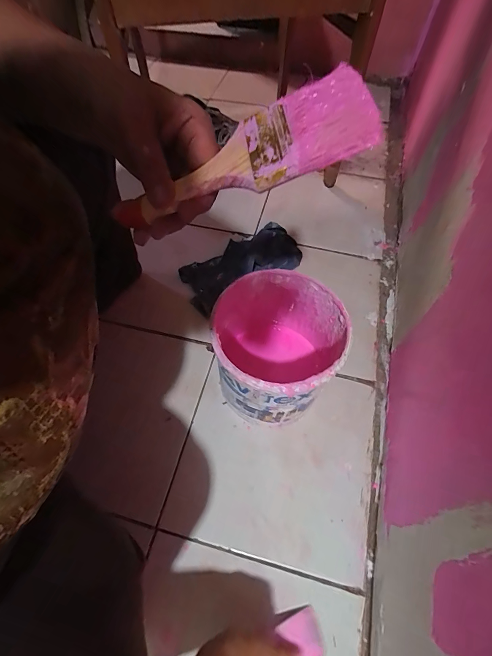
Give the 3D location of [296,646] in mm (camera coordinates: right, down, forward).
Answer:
(60, 378, 376)

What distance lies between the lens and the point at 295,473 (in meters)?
0.483

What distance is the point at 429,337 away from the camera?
0.514 meters

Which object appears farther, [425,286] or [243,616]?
[425,286]

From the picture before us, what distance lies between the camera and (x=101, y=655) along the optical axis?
185 millimetres

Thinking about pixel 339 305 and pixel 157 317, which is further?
pixel 157 317

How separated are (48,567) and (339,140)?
1.038ft

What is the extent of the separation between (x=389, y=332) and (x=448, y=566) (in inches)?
15.65

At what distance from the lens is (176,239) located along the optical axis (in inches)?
28.80

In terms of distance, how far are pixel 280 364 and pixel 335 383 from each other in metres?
0.110

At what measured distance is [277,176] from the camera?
0.600ft

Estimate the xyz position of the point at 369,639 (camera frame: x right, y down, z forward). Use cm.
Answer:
(15.1, 38.0, 38.5)

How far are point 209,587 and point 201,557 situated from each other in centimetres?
3.4

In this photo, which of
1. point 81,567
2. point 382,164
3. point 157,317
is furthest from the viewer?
point 382,164

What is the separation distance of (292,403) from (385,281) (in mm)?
392

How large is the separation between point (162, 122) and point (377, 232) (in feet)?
2.107

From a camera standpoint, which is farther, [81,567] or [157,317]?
[157,317]

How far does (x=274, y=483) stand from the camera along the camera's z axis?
1.568 feet

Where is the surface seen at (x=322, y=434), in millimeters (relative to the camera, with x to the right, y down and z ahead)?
(124, 173, 514)

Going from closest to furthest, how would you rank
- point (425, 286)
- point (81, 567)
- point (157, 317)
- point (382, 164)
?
point (81, 567) < point (425, 286) < point (157, 317) < point (382, 164)

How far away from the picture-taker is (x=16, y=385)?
17.9 centimetres

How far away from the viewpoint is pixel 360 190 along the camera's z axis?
0.798 m

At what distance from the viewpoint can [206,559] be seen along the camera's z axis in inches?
16.86
